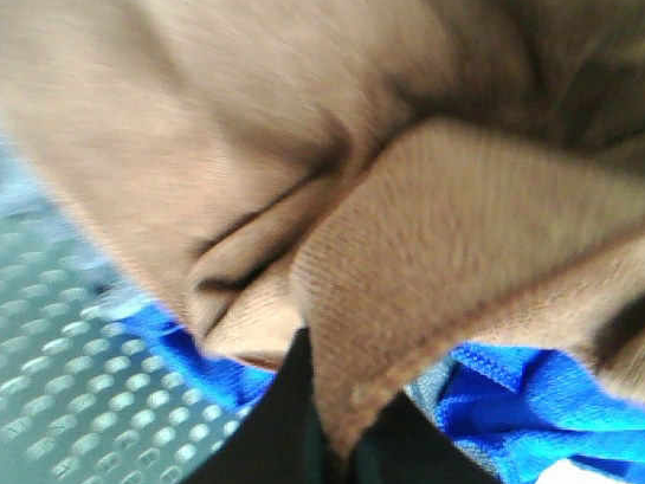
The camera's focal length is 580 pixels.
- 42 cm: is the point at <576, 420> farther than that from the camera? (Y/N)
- N
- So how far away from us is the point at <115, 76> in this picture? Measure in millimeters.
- Close to 182 mm.
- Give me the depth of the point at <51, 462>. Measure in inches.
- Its depth is about 7.9 in.
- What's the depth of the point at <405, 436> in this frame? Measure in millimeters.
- Around 79 mm.
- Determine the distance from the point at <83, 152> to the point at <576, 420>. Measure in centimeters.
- My estimate is 18.7 cm.
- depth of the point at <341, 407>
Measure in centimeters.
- 8.7 cm, roughly.
